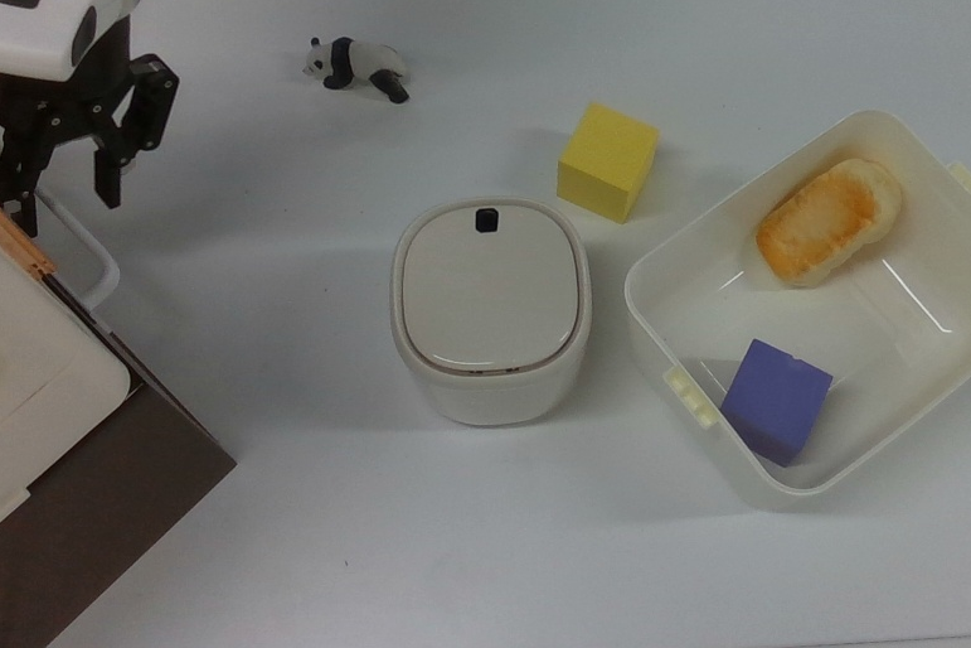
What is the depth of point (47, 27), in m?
0.553
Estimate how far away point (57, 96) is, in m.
0.626
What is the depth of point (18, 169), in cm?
67.4
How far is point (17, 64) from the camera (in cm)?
54.7
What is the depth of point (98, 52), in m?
0.621
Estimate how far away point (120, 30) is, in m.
0.626
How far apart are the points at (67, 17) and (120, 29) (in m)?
0.068
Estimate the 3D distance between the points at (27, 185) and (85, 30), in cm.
16.0
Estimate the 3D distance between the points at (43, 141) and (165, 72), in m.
0.085
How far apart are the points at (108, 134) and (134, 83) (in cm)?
3.5
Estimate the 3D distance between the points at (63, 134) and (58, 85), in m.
0.054
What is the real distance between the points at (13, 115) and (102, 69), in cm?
6.2
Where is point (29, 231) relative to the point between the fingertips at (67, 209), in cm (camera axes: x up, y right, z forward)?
-1.3, -1.1, -2.7
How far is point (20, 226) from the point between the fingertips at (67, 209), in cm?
3.5
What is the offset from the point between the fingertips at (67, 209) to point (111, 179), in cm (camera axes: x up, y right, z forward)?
2.0, 3.1, -0.4
